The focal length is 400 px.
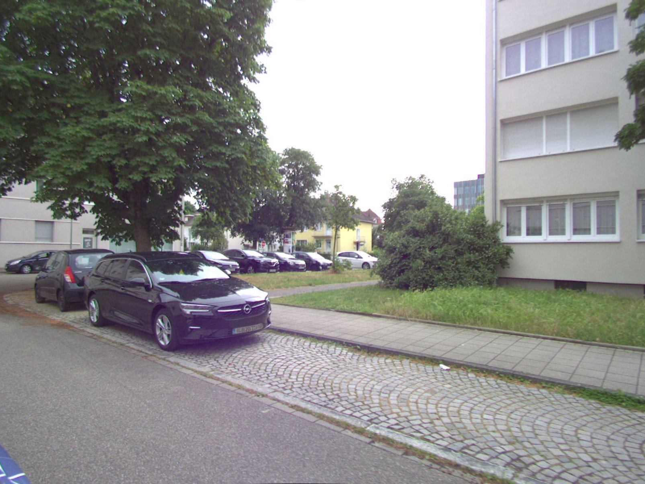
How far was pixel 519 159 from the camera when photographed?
45.4ft

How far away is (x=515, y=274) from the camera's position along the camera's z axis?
45.5 feet

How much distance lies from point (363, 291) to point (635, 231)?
790 cm

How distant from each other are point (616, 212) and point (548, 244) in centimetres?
200

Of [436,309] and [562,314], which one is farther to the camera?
[436,309]

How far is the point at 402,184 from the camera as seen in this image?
3222 centimetres

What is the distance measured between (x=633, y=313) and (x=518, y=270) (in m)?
6.61

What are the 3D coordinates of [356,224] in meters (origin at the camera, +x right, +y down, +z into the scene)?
(1.93, -0.99, 23.50)

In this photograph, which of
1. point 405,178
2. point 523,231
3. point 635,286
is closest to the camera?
point 635,286

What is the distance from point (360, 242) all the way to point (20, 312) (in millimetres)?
60093

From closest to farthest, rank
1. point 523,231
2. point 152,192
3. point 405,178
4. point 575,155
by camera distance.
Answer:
point 575,155, point 523,231, point 152,192, point 405,178

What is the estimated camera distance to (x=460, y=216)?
42.8 ft

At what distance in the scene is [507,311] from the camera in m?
7.27

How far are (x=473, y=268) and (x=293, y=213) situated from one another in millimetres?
36113

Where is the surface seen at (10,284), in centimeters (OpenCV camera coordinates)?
(-1351, 182, 1679)

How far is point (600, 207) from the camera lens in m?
12.8

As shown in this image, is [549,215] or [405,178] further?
[405,178]

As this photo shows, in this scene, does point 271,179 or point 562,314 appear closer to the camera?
point 562,314

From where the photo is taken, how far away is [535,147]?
13866 millimetres

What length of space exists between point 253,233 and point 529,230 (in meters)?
35.3

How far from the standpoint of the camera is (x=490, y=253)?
13111 mm

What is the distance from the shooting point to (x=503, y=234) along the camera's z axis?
14.3 m

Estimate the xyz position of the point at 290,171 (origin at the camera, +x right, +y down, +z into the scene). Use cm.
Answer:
(-405, -874, 5101)
